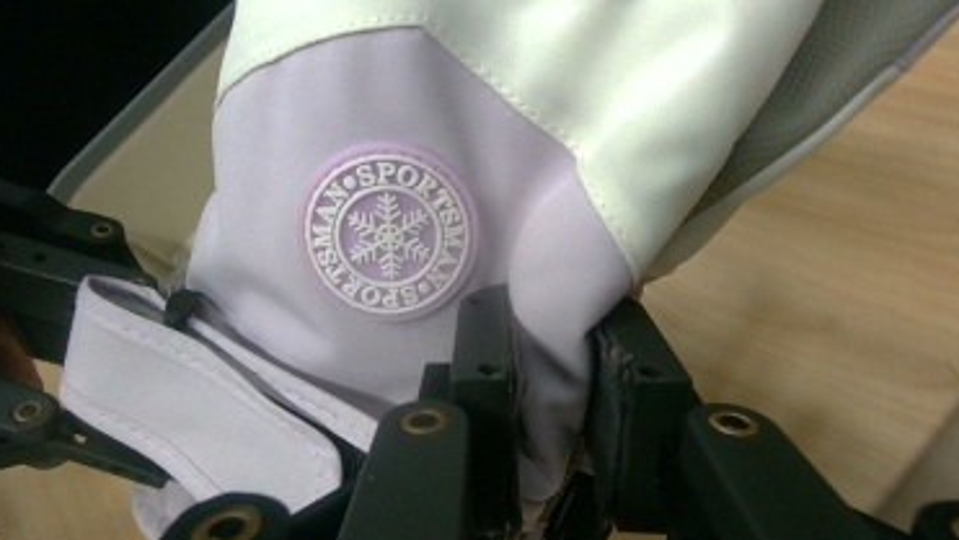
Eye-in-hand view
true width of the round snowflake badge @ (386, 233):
0.03m
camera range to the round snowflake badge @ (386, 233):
0.09m
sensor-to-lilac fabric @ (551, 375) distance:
0.10m
